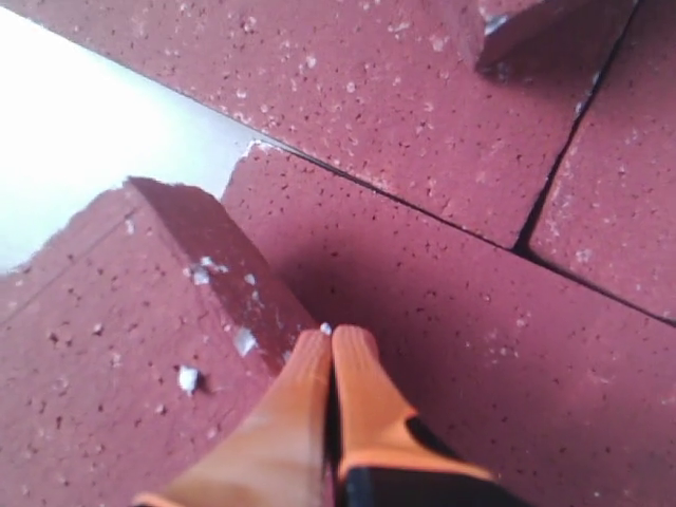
Operator: Is the flat brick at x=474, y=348 less than 0.08 metres out from the lens? True or false?
Robot: false
Operator: Is the point at x=277, y=106 less than 0.1 metres out from the lens? True or false?
Robot: false
Operator: Is the point at x=321, y=447 less than 0.13 metres out from the lens? True or false?
Robot: true
Operator: Is the point at x=541, y=290 less than 0.25 metres out from the lens? True or false?
Robot: true
Operator: Is the point at x=303, y=155 less than 0.44 metres out from the lens? True or false?
Robot: true
